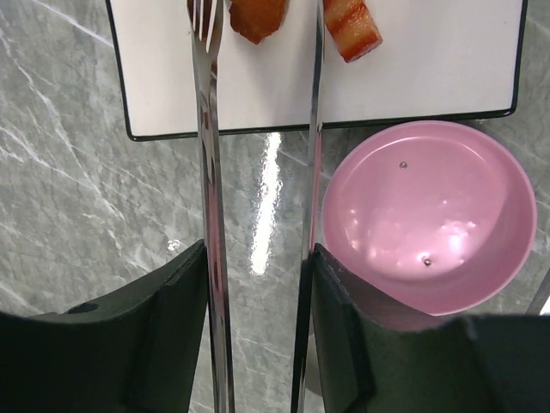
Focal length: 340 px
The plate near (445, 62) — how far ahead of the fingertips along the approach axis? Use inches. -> 3.3in
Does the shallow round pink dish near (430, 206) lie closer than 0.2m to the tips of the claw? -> Yes
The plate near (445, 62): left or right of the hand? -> Right
